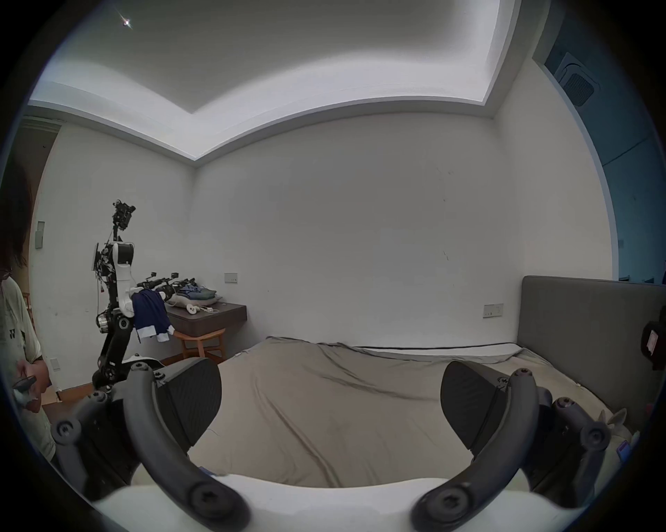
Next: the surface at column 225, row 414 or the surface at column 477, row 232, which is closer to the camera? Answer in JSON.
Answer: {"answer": "surface at column 225, row 414"}
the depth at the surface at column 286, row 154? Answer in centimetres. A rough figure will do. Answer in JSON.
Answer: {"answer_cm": 156}
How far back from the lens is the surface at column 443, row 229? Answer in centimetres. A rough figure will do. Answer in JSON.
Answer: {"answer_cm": 122}
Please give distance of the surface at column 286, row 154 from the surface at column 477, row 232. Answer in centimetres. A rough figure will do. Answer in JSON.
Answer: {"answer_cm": 168}
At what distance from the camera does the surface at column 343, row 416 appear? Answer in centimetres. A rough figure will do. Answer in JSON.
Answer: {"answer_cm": 63}
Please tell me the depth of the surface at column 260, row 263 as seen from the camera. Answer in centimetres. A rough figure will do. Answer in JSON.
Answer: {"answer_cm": 162}
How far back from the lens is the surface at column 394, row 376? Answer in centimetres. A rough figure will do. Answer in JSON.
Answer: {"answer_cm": 91}
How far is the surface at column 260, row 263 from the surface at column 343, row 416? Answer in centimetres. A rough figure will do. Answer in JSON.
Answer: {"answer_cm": 135}
